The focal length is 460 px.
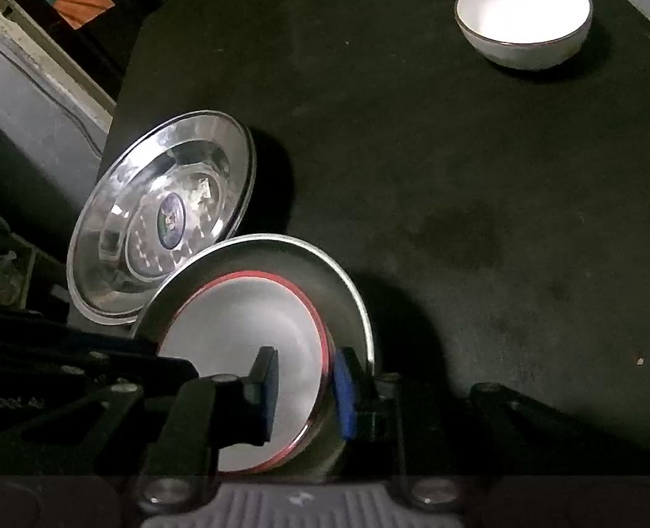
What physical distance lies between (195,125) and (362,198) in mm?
141

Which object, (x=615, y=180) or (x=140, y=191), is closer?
(x=615, y=180)

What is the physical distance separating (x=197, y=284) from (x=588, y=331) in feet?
0.56

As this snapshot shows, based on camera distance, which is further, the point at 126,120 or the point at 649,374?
the point at 126,120

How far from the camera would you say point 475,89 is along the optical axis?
0.839 feet

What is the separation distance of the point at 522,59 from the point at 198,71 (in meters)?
0.30

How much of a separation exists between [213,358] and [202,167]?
16.5 cm

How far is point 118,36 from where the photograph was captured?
1.50 m

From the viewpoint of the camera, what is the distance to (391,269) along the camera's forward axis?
0.739 feet

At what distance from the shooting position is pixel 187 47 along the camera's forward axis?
44.2cm

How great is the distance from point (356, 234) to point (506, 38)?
0.15 m

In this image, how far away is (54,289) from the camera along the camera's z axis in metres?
1.23

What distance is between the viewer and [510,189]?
217 millimetres

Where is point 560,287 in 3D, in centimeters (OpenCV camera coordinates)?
(10.5, 1.1, 18.5)

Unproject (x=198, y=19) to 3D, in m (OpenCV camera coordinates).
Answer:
(-0.147, -0.286, 0.468)

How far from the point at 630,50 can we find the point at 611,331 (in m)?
0.18

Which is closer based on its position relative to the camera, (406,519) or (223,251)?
(406,519)

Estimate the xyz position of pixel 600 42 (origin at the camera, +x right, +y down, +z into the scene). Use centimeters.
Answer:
(18.0, -14.0, 23.1)

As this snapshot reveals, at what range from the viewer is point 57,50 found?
82.0 cm

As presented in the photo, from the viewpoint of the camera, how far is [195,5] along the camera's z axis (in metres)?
0.50

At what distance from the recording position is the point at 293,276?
0.18 meters

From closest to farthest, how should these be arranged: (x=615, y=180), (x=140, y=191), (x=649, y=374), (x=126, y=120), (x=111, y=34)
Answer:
1. (x=649, y=374)
2. (x=615, y=180)
3. (x=140, y=191)
4. (x=126, y=120)
5. (x=111, y=34)

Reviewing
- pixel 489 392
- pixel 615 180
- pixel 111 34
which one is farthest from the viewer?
pixel 111 34
